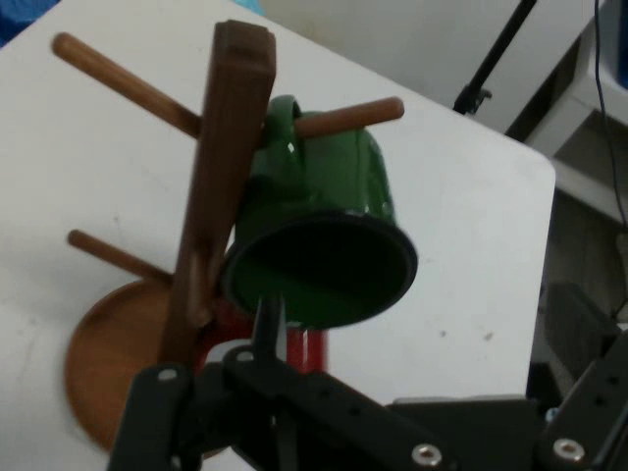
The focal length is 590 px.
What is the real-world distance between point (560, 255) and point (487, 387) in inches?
43.98

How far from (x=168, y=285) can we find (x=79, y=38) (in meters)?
0.39

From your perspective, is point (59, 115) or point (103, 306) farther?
point (59, 115)

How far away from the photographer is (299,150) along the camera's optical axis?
0.25 meters

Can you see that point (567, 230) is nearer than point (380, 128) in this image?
No

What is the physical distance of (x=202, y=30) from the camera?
2.243 feet

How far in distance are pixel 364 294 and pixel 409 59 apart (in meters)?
1.03

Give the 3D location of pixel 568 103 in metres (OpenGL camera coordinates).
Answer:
(0.492, 0.255, -1.162)

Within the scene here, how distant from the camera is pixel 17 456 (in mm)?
387

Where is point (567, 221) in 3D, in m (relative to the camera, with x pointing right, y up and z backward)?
(0.680, 0.036, -1.608)

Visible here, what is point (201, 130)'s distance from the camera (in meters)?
0.24

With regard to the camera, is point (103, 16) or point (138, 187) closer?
point (138, 187)

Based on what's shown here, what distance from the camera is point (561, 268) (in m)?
1.50

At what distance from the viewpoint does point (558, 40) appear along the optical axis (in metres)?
1.09

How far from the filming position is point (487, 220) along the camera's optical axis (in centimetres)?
64.2

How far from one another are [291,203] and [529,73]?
1.05m

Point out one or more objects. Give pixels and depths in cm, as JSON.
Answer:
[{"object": "brown wooden mug tree", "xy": [231, 146], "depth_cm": 24.3}, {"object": "red mug", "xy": [303, 349], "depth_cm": 33.0}, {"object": "green mug", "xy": [333, 215], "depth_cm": 23.7}]

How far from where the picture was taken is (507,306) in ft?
1.90
